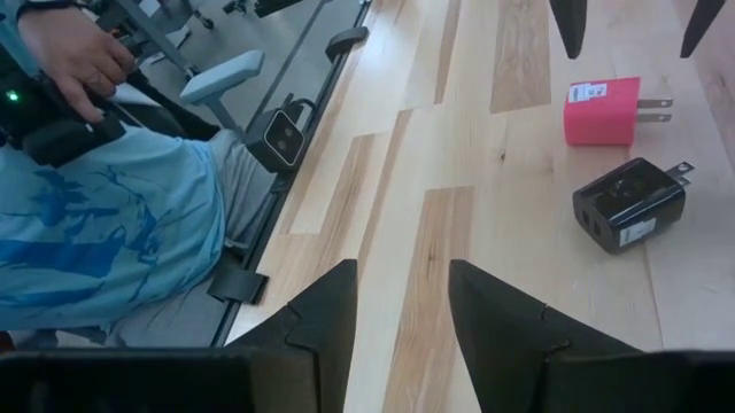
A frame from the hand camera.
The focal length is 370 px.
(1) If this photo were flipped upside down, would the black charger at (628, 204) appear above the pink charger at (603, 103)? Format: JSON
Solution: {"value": "yes"}
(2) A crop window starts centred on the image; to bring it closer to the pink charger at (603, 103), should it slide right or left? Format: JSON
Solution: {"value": "right"}
